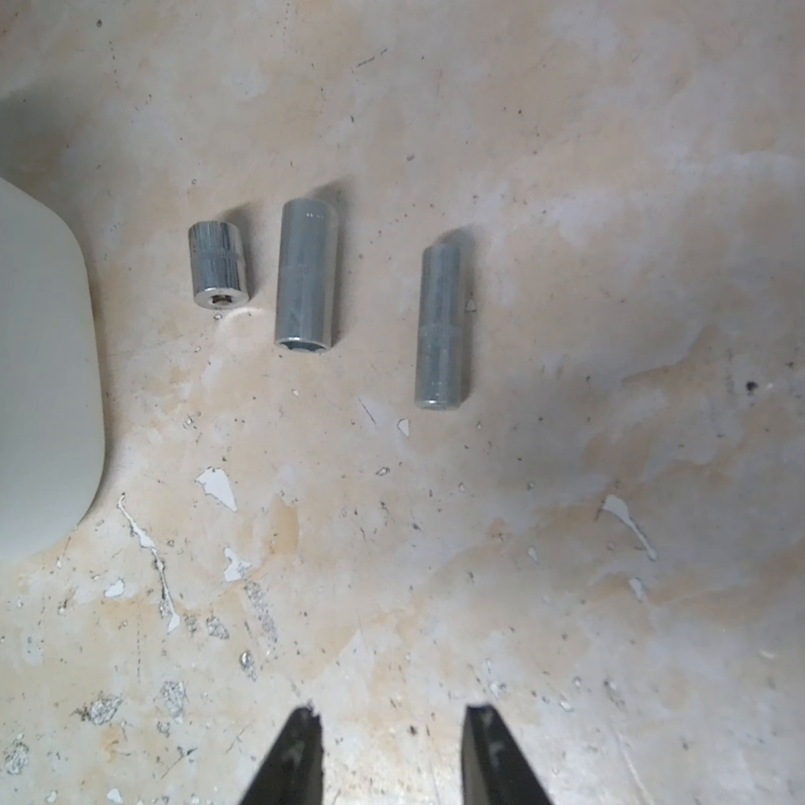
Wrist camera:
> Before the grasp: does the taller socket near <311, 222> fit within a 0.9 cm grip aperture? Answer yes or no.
No.
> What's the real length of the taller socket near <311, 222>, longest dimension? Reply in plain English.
I'd guess 4.8 cm.
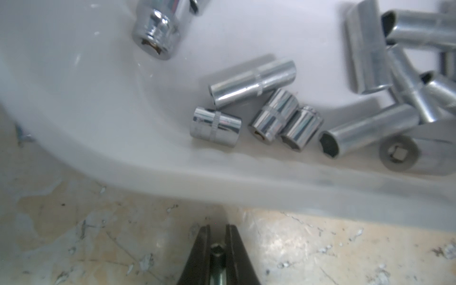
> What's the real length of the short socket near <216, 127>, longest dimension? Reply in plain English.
I'd guess 2.6 cm.
